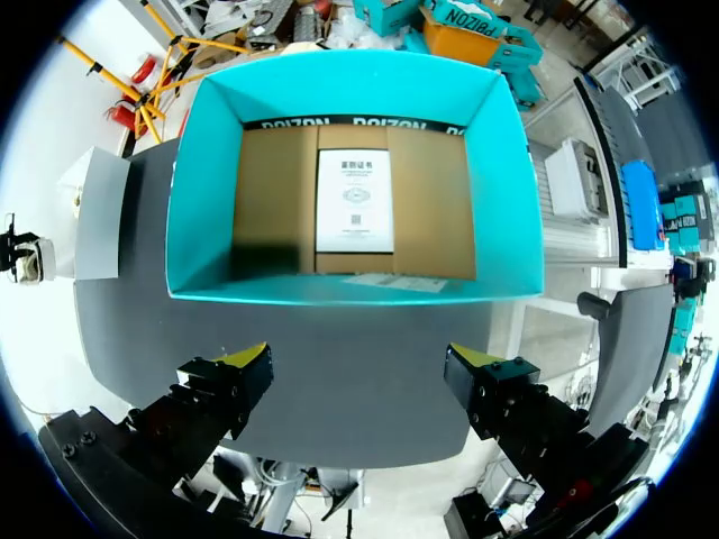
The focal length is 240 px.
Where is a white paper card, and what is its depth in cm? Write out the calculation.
Location: (355, 224)
Opposite edges: (317, 201), (391, 201)
Size in the image = 391 - 317 = 74 px
Actual size ≈ 11.1 cm
Distance from the camera = focal length · actual size / size in the image = 240 · 11.1 / 74 = 36.0 cm
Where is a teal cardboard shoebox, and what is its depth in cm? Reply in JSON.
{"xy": [428, 92], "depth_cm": 25.6}
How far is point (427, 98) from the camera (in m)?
0.267
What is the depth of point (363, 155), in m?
0.343
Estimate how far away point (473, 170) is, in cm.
32.7
